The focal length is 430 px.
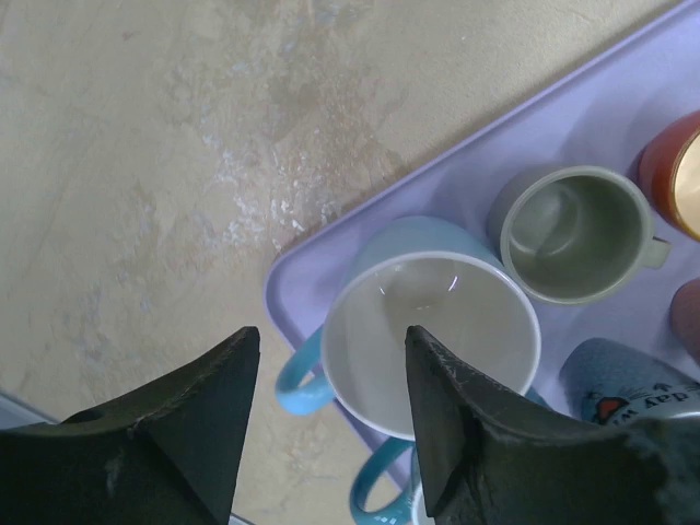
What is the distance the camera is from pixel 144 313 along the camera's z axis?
0.291m

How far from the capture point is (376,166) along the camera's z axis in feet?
0.806

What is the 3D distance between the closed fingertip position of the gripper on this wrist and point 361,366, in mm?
50

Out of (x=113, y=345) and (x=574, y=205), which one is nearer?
(x=574, y=205)

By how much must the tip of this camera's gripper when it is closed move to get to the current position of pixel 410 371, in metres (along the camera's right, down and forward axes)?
(0.026, 0.009, -0.011)

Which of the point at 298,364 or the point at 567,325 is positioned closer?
the point at 298,364

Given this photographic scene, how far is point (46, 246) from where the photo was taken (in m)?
0.282

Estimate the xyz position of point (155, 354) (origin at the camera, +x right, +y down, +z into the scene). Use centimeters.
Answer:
(-14.2, 6.3, 30.1)

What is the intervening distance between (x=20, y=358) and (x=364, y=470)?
0.269 meters

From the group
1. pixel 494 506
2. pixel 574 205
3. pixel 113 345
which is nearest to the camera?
pixel 494 506

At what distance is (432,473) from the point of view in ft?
0.343

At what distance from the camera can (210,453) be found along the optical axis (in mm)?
96

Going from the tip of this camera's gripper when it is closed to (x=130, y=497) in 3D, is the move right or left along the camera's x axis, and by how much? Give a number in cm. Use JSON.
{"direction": "left", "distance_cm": 2.5}

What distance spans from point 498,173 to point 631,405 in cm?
13.3

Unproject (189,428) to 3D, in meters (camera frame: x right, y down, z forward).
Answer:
(-0.033, 0.032, 0.084)

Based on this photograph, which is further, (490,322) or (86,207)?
(86,207)

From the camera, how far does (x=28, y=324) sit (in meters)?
0.303

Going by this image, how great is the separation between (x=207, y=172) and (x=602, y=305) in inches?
9.94

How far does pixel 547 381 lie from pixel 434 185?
0.487 ft

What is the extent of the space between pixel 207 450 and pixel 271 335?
0.640 feet

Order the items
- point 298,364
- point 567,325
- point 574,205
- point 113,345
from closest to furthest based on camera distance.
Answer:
point 298,364 → point 574,205 → point 567,325 → point 113,345

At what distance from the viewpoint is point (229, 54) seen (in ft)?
0.767

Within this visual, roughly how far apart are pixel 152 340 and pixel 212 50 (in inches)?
7.63

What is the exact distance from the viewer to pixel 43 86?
9.79 inches

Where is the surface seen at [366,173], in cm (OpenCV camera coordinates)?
(0.7, -5.4, 24.7)

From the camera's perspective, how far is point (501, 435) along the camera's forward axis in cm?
5.9

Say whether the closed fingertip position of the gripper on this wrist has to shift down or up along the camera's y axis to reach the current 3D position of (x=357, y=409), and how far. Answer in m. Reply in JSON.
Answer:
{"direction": "down", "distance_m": 0.034}
